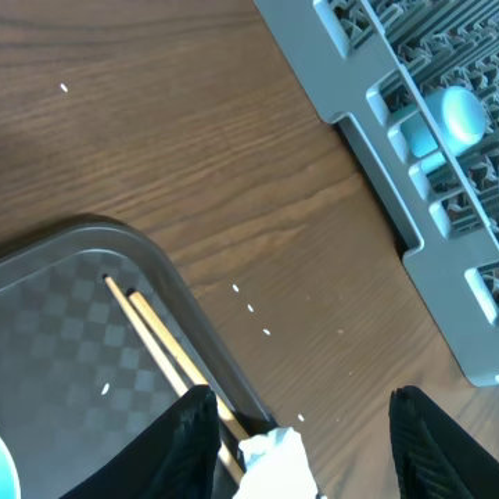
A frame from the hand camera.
Input: Moving forward 0.18 m along where it's aimed, does the hand stay short of the light-blue cup located at 453,104? (yes/no)
Output: Yes.
Input: side-to-side offset of the light-blue cup located at 453,104 from fingertips
(in metres)
Output: right: 0.131
Input: What vertical correction in the tool frame aligns the tool tip with the light-blue cup located at 453,104? (in metres)
Output: up: 0.012
